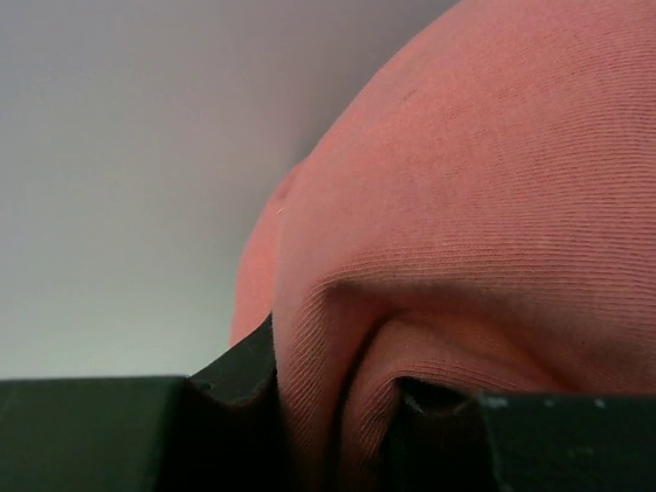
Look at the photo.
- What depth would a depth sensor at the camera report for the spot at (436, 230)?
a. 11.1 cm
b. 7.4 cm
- b
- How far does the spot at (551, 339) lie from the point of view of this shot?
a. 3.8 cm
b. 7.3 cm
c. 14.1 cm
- b
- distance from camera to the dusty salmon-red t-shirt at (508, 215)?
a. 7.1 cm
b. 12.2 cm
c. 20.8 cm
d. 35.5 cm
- a
